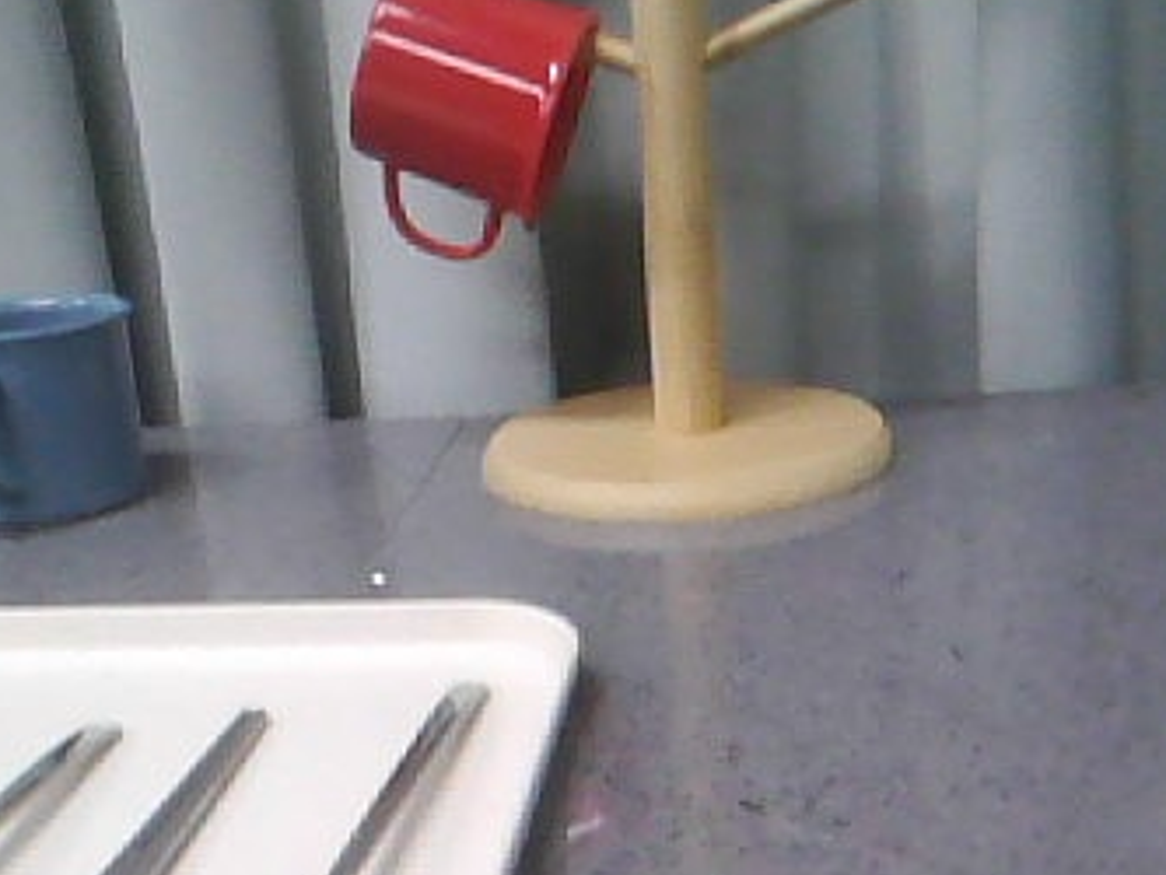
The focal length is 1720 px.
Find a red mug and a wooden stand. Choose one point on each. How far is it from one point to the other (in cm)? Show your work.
Red mug: at (470, 82), depth ~ 56.1 cm
Wooden stand: at (691, 449), depth ~ 60.9 cm
Gap in the image plane ~ 13.5 cm
Depth gap = 60.9 - 56.1 = 4.8 cm
Total distance = sqrt(gap in the image plane**2 + depth gap**2) = sqrt(13.5**2 + 4.8**2) = 14.3 cm
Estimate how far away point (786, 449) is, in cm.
60.1
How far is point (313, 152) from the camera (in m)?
0.710
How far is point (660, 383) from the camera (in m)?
0.623
